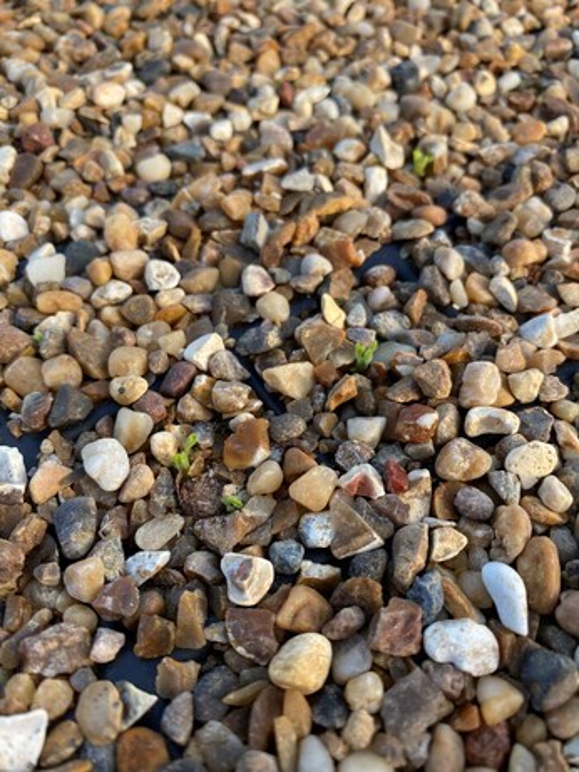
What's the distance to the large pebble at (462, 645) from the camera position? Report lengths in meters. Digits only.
0.391
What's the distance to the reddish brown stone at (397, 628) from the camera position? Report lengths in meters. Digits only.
0.393
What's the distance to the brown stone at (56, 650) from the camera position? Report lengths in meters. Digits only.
0.395
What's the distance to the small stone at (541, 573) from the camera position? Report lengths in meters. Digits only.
0.409
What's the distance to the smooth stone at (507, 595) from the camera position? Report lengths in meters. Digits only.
0.402
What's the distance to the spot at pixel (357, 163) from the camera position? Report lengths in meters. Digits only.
0.558
